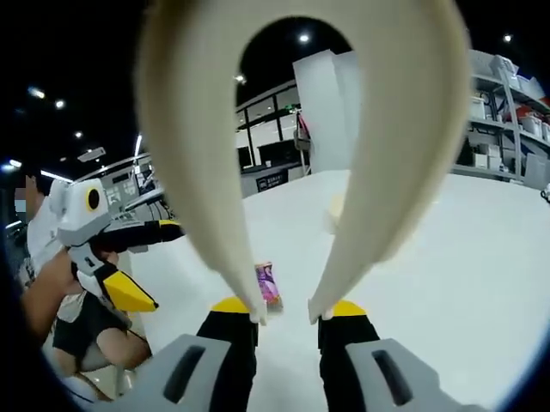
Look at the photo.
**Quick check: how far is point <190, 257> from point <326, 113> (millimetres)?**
~2650 mm

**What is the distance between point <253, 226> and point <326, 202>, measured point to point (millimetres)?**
~225 mm

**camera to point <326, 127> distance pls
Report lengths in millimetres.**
~2394 mm

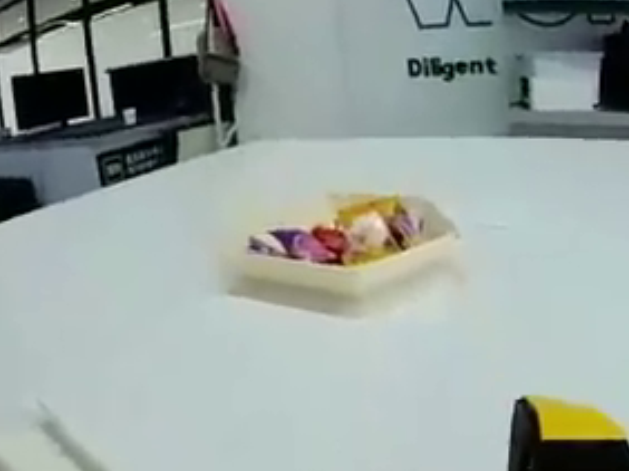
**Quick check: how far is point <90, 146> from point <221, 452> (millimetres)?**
~2189 mm

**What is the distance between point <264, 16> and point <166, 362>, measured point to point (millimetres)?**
~2659 mm

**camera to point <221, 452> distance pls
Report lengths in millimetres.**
~211 mm

